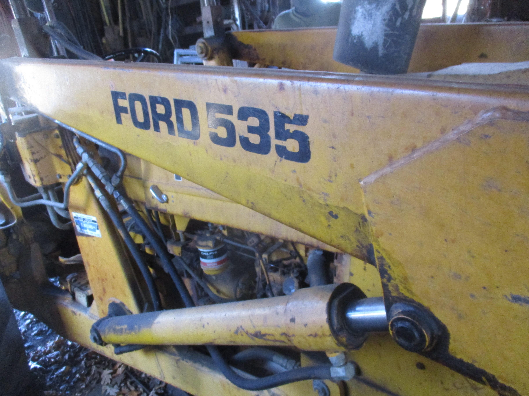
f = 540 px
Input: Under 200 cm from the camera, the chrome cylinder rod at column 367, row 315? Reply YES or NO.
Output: YES.
